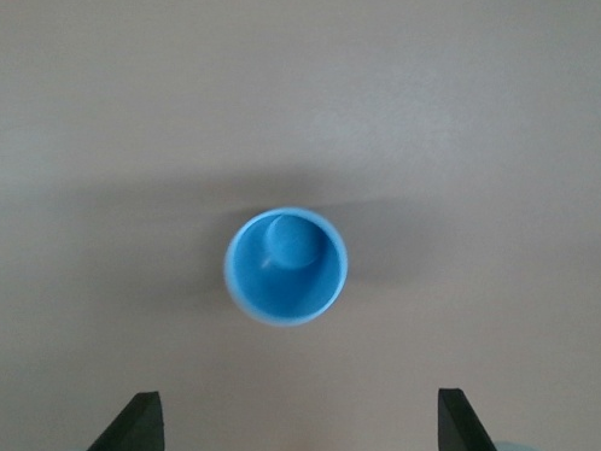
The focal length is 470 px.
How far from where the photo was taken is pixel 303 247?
1.398ft

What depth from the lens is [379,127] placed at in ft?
1.347

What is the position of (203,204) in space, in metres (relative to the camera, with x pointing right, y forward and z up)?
(-0.087, 0.429, 0.019)

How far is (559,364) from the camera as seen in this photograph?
43.4 cm

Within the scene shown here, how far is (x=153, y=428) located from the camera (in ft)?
0.477

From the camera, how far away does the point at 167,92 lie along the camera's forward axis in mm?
415

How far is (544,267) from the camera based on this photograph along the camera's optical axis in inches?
16.59

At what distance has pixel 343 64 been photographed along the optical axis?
40.4 cm

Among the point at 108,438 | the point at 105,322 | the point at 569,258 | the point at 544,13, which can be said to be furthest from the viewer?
the point at 105,322

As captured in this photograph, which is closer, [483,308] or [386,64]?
[386,64]

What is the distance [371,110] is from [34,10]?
0.980ft

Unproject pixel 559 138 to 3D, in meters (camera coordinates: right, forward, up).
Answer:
(0.233, 0.403, 0.079)

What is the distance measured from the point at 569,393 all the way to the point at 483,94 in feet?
0.989

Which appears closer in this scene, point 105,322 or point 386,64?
point 386,64

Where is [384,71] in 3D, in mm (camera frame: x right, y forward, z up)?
(73, 403, 134)

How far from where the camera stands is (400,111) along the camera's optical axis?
0.407 m

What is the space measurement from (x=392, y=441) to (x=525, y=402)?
0.136 meters

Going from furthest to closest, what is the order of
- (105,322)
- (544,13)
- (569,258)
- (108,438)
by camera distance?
(105,322)
(569,258)
(544,13)
(108,438)

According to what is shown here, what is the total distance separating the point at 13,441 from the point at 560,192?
57.4 centimetres

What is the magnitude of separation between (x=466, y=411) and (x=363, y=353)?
1.060 ft

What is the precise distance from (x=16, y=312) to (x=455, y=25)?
0.476 metres

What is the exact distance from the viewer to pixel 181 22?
0.405m

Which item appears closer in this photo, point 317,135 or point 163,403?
point 317,135
